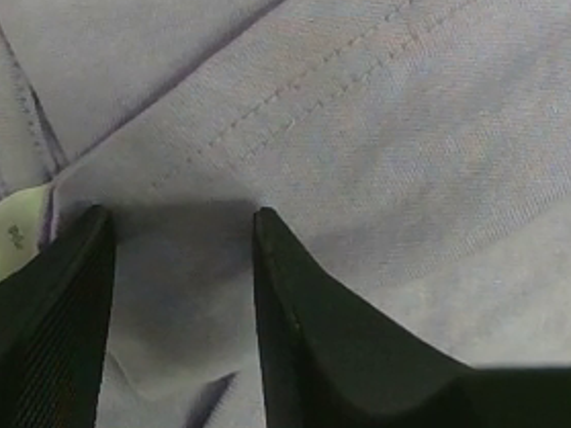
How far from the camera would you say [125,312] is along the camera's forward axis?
0.509 ft

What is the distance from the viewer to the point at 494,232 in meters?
0.163

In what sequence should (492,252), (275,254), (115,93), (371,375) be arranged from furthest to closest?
(492,252), (115,93), (275,254), (371,375)

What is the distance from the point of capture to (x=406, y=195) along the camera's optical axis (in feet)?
0.506

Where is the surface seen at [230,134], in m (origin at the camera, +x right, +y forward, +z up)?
(-0.010, 0.143, 0.014)

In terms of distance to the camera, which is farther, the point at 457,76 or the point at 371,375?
the point at 457,76

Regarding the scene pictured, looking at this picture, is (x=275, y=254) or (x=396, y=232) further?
(x=396, y=232)

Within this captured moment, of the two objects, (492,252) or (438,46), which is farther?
(492,252)

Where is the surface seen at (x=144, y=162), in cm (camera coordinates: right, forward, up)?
(-2.6, 14.4, 0.9)

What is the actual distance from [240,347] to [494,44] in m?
0.075

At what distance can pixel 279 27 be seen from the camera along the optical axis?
0.137 meters

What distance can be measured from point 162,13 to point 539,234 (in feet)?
0.289

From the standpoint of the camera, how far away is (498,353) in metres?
0.180

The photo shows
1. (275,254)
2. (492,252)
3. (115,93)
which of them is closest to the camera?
(275,254)

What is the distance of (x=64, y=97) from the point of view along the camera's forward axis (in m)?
0.138

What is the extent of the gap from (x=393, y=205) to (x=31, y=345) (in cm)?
8.6

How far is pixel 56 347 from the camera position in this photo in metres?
0.093

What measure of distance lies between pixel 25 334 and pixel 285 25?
0.074m

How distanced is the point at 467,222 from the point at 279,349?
84 millimetres

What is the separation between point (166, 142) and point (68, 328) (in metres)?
0.051

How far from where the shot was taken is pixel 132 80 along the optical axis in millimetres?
139

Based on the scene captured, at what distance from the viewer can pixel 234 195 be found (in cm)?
14.8

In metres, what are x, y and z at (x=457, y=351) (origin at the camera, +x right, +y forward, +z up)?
(0.036, 0.177, -0.028)
